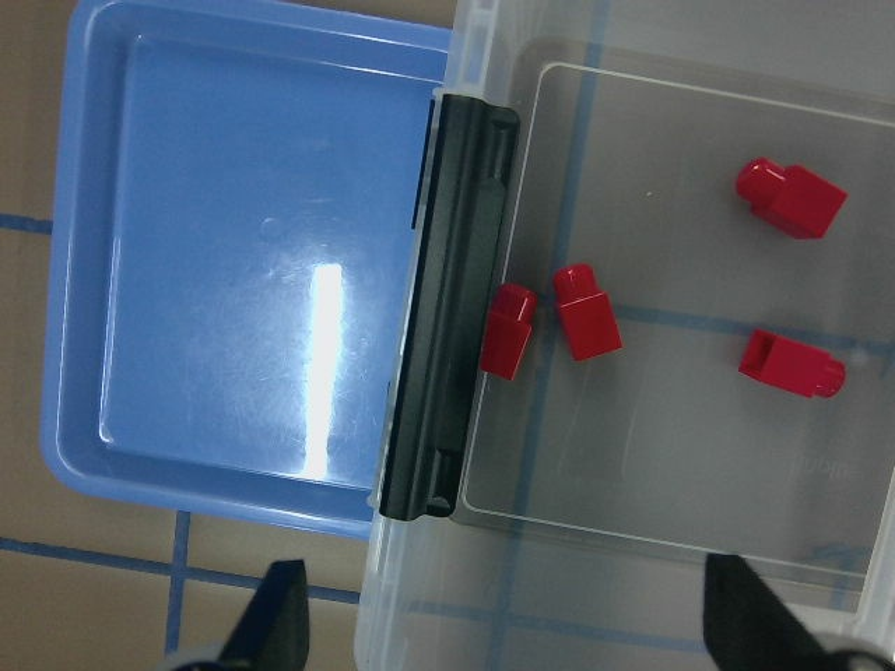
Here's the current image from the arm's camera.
**Question:** Please work out how wide the latch bar is. In inches, please. Number only.
**Answer:** 1.3

**Question:** Measure the latch bar for me, longest side. In inches, please. Number only.
**Answer:** 7.1

